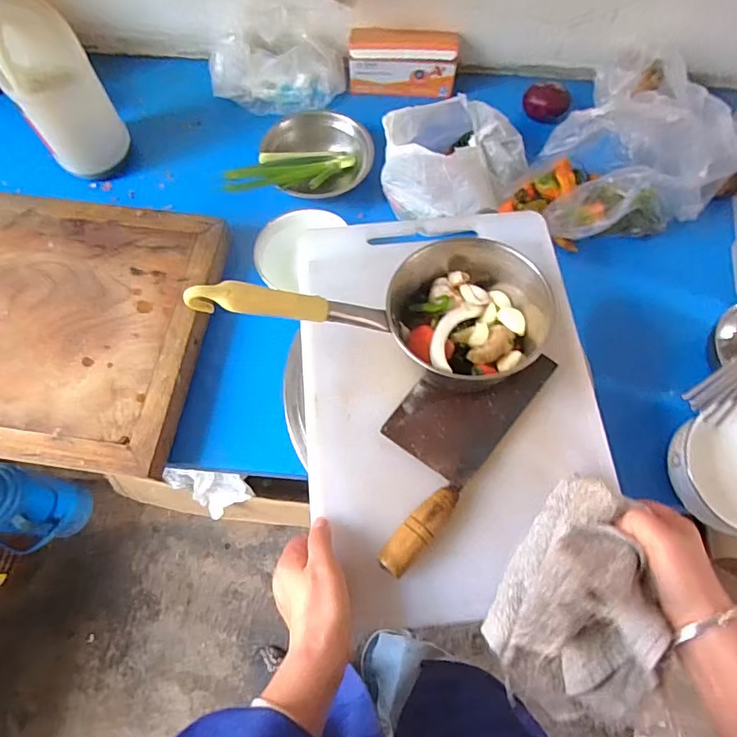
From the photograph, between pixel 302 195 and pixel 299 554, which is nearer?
pixel 299 554

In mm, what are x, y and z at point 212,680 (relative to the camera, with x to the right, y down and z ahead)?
(-365, 733, 1181)

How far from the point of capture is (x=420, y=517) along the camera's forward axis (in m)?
0.475

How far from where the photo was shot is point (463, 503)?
0.501 m

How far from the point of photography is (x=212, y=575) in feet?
4.158

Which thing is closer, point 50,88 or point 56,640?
point 50,88

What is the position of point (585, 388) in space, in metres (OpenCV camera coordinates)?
(0.235, 0.022, 0.545)

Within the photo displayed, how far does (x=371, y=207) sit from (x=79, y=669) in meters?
1.238

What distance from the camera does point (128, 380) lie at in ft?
2.085

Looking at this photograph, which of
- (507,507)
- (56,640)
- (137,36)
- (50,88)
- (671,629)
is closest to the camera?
(671,629)

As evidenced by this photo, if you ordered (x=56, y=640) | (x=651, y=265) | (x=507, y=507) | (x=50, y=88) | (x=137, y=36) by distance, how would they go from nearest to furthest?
(x=507, y=507), (x=50, y=88), (x=651, y=265), (x=137, y=36), (x=56, y=640)

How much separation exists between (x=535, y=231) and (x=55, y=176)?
746 millimetres

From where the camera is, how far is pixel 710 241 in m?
0.761

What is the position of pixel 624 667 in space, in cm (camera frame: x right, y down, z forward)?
(21.4, 25.0, 42.2)

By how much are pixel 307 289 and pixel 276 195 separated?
0.989 feet

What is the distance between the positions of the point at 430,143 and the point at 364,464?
0.540m

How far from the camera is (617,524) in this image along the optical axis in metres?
0.431

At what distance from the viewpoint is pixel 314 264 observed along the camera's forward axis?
0.608 m

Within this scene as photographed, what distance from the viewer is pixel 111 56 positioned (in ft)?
2.950

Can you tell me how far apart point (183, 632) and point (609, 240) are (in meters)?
1.250

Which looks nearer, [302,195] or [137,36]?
[302,195]

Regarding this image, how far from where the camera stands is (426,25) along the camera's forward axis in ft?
2.892

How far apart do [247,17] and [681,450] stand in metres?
0.894
